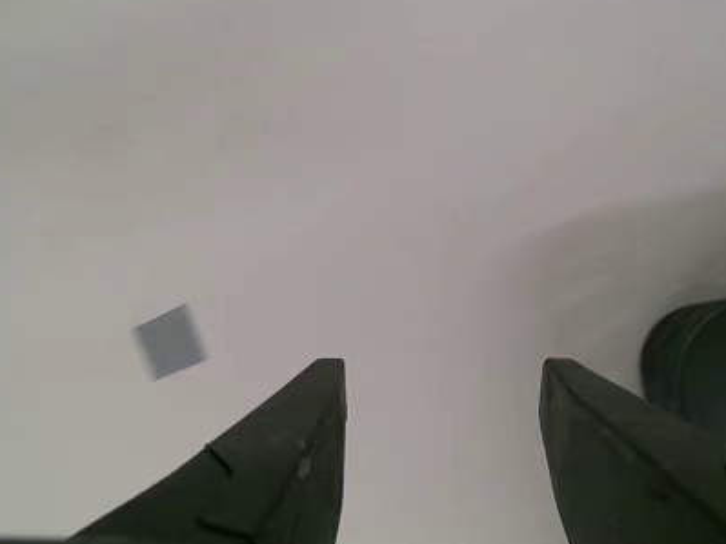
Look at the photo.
- Compute the depth of pixel (410,328) in camera coordinates. [mm]
- 280 millimeters from the camera.
- How far off is pixel (410,328) from pixel (621,195) in mm?
- They're about 96 millimeters apart.
- Estimate the camera's range to pixel (539,273). [mm]
- 274 millimeters.
- Measure pixel (272,97) to pixel (219,51), straight line. [mm]
- Straight line: 32 millimeters.
- Can you tell how far pixel (219,51) is from the camera in mm?
- The depth is 305 millimeters.
- Seen from the camera, which is farther off, pixel (359,213) or pixel (574,439)?
- Pixel (359,213) is the farther one.
